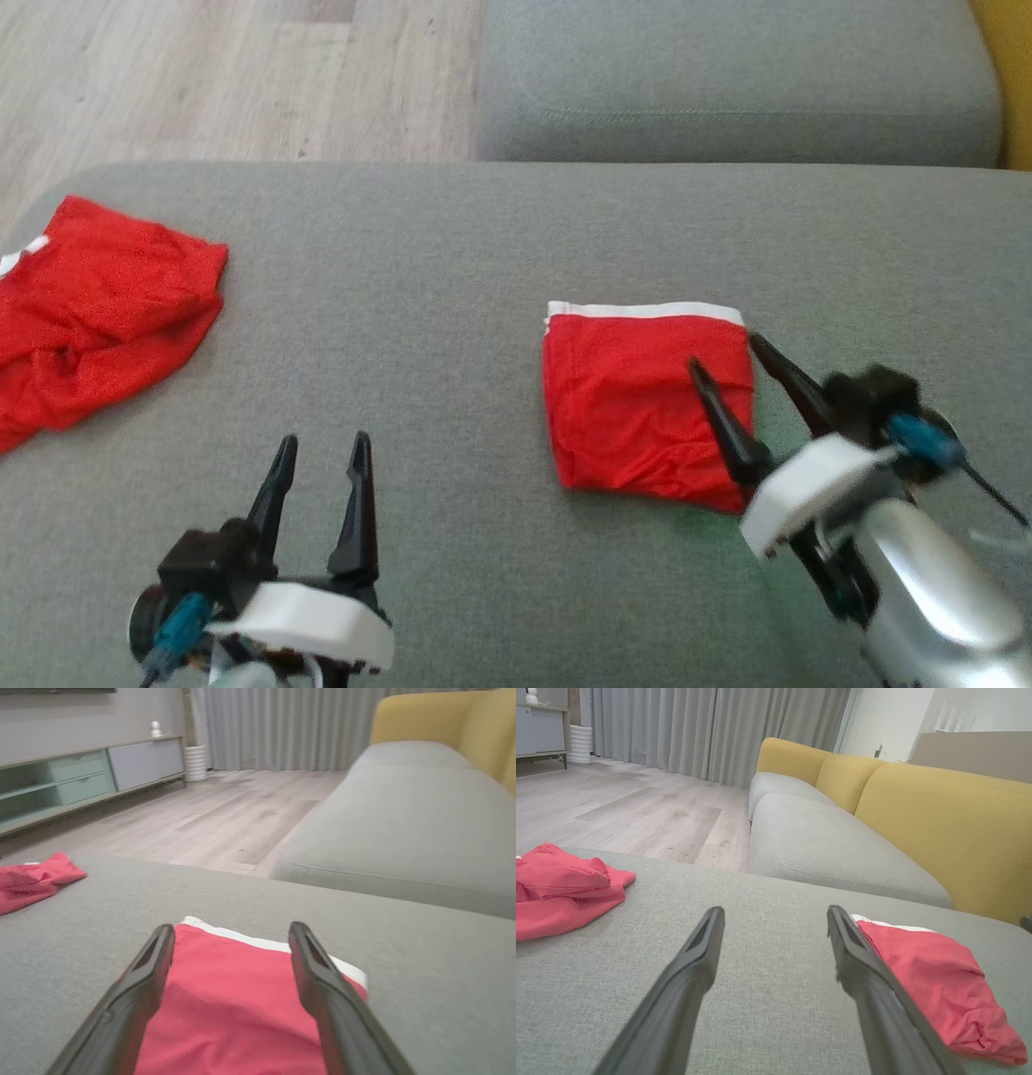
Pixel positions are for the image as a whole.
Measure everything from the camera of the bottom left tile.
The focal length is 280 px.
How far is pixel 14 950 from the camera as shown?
0.928ft

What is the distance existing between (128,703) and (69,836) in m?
1.541

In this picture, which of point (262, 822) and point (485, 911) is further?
point (262, 822)

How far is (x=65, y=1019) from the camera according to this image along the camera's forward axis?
0.680 feet

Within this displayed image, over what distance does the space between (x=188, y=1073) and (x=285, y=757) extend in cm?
387.6

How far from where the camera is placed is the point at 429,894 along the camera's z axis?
0.485 meters

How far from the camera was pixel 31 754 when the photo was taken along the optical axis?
1.920m

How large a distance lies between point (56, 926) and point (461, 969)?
0.428m

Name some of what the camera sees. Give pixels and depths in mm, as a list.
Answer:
- low media sideboard (49, 783): 1779 mm

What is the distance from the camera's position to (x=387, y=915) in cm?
33.5

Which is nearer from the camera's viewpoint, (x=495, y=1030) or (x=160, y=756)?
(x=495, y=1030)

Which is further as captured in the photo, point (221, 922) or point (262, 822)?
point (262, 822)

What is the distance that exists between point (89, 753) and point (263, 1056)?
7.949 ft

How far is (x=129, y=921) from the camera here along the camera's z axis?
1.057ft

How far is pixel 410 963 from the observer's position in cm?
25.7

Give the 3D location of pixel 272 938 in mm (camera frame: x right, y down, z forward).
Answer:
(15, 58, 285)

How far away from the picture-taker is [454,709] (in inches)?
85.44

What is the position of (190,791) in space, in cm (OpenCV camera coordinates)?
(-68.9, -91.6, 292.0)
